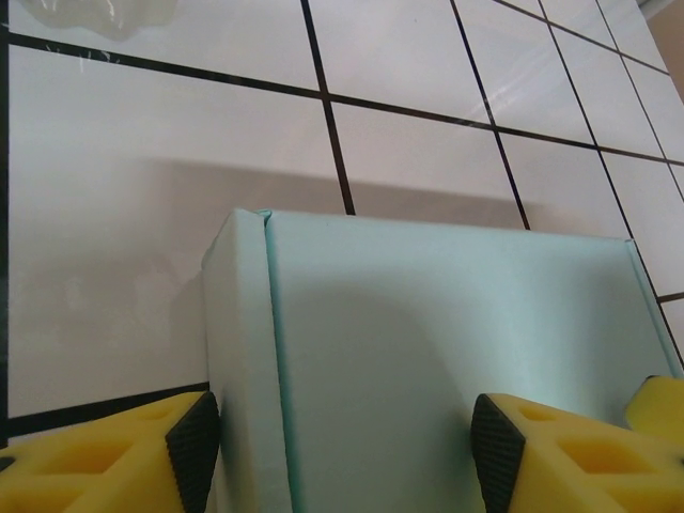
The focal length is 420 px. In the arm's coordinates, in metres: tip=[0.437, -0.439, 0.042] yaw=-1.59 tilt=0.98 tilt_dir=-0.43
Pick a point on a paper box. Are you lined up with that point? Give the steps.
Paper box: pixel (428, 342)
Spot straight below the gripper: (346, 412)
Gap right in the picture ≈ 0.014 m
Gap up in the picture ≈ 0.014 m
Picture right, in the arm's axes = (cos(yaw), sin(yaw)) = (cos(-1.59), sin(-1.59)) = (-0.019, -1.000)
Picture up, in the arm's axes = (-sin(yaw), cos(yaw)) = (1.000, -0.019)
Move = gap right · picture right + gap up · picture up = 0.014 · (-0.019, -1.000) + 0.014 · (1.000, -0.019) = (0.014, -0.014) m
New position = tip + move = (0.437, -0.439) + (0.014, -0.014) = (0.451, -0.453) m
Distance to move = √(0.014² + (-0.014)²) = 0.01980 m
Lined up (within 0.02 m)? 0.01980 < 0.02, so yes
